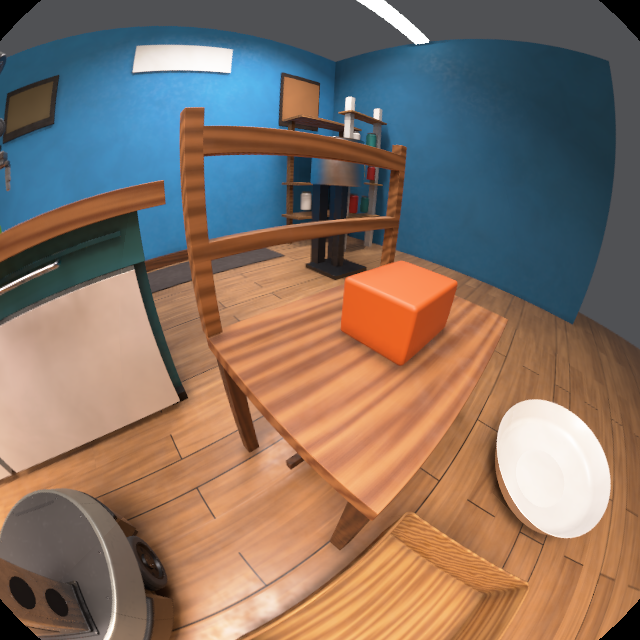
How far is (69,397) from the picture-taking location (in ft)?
1.780

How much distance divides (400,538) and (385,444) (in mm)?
481

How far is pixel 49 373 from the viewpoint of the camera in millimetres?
472

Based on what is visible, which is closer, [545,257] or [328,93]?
[545,257]

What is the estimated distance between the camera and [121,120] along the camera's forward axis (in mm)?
1374

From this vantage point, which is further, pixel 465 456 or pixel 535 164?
pixel 535 164

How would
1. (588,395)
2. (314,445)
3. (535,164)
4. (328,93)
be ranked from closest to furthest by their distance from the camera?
(314,445)
(588,395)
(535,164)
(328,93)

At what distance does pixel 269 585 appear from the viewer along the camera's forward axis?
40.7cm

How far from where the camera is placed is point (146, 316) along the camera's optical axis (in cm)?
68.7

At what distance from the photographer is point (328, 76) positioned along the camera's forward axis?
98.94 inches

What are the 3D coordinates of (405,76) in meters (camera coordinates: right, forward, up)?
(1.022, 1.946, 2.912)

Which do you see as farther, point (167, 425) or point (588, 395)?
point (588, 395)

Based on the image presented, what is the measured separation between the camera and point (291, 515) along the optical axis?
60.8 centimetres

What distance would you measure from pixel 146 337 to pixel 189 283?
146.1cm

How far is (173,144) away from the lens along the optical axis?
1885mm

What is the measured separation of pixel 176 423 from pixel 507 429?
1.344m

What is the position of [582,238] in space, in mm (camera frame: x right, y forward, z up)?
(2428, 1379, 754)

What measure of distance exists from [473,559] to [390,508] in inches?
13.17

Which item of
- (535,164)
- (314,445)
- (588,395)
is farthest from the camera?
(535,164)

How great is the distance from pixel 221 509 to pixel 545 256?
3000mm

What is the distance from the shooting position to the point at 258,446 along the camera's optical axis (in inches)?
31.87

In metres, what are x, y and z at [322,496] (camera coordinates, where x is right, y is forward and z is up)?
(0.008, 0.670, -0.552)

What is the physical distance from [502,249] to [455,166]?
100.9 cm
